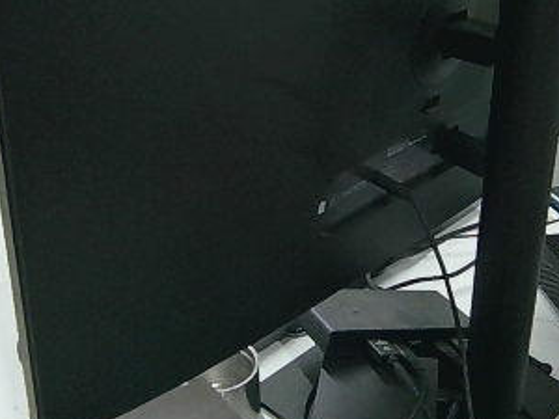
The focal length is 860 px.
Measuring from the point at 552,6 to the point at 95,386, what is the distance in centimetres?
29.8

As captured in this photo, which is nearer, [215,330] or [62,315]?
[62,315]

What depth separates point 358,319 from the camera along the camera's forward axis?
62.7 centimetres

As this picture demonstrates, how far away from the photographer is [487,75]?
1.832ft

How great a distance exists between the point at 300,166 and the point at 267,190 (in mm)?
24

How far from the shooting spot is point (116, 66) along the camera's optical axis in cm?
35.4

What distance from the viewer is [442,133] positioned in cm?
55.1

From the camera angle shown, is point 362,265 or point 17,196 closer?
point 17,196

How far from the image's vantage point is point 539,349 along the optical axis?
691 mm

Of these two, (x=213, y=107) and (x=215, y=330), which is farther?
(x=215, y=330)

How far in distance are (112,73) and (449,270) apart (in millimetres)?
495

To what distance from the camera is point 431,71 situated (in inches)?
19.95

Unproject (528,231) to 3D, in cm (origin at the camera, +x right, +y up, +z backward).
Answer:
(14.5, -1.3, -49.5)

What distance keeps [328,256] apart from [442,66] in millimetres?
133

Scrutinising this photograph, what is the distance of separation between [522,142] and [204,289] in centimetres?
19.1

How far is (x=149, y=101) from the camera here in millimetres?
373

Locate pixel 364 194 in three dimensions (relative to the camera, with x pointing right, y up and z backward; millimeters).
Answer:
(51, 9, -514)

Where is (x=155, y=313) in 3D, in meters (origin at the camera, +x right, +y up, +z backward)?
(-0.061, -0.052, -0.437)

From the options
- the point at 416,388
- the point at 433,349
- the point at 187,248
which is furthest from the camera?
the point at 433,349

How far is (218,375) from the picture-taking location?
593mm

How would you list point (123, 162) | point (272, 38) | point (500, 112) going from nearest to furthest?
point (123, 162), point (272, 38), point (500, 112)

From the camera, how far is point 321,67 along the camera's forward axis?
0.436 m

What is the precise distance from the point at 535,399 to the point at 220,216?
12.52 inches
